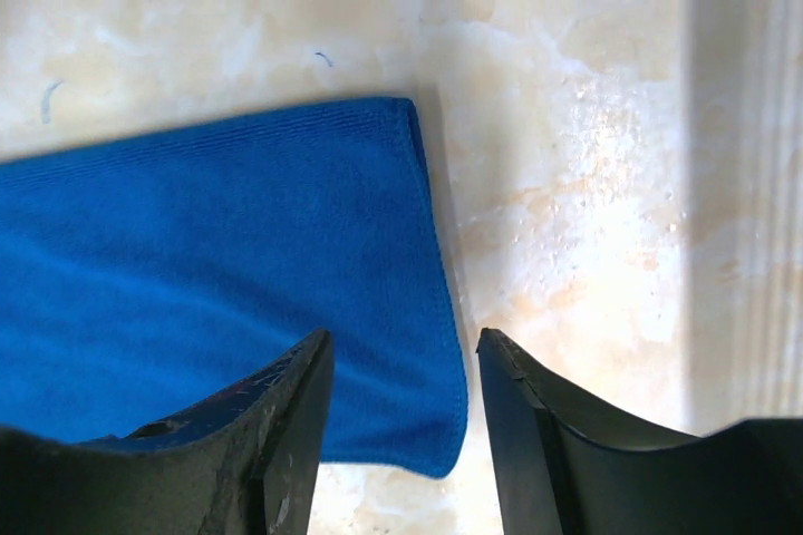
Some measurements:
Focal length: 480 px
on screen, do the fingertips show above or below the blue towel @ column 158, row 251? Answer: below
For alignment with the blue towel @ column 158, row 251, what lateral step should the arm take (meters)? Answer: left by 0.102
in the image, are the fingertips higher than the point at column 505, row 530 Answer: yes
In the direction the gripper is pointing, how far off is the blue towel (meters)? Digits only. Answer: 0.051
